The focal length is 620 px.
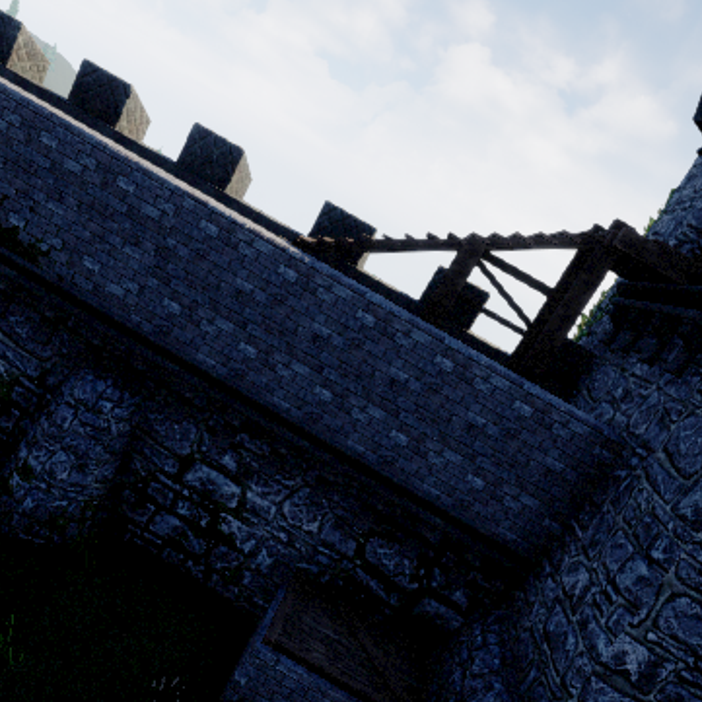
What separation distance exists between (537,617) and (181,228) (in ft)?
28.2

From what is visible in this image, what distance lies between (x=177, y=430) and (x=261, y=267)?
141 inches

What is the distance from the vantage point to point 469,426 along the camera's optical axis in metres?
10.4

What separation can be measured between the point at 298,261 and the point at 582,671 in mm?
7317

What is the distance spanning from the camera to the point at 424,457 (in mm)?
10624

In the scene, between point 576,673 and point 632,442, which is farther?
point 632,442

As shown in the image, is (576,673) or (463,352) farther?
(463,352)

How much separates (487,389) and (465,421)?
2.09 feet

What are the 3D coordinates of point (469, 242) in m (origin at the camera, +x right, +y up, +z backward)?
(2.08, 1.88, -11.03)

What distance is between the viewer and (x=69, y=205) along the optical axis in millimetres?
10866

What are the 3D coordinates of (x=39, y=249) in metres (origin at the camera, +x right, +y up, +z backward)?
(-5.46, 1.75, -11.05)

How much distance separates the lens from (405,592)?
11.5m

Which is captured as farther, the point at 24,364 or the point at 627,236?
the point at 24,364

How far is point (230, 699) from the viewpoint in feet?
31.5

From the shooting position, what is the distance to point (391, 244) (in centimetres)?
1125

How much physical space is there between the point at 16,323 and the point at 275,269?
17.3 feet

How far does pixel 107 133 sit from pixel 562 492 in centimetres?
1257

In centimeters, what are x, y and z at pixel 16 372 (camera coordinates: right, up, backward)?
(-644, -44, -1196)

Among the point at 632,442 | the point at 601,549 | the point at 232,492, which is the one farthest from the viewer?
the point at 232,492

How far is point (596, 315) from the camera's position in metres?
15.9

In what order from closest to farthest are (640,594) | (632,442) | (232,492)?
(640,594) → (632,442) → (232,492)

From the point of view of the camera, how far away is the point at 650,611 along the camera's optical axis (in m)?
7.40

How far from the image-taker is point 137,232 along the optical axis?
10.8 metres
